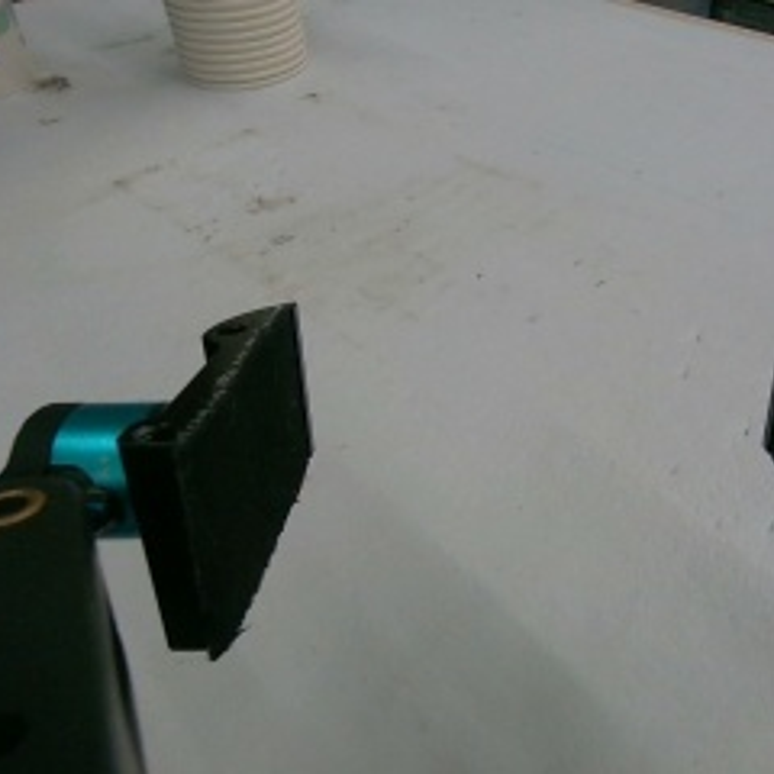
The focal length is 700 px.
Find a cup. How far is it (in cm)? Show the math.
Pixel: (240, 37)
Edges: (175, 45), (304, 45)
Apparent size = 304 - 175 = 129 px
Physical size ≈ 7.0 cm
Distance = focal length * physical size / apparent size = 700 * 7.0 / 129 = 38.0 cm
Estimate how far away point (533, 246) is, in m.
0.274
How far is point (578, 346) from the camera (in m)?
0.231
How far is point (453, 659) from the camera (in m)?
0.157
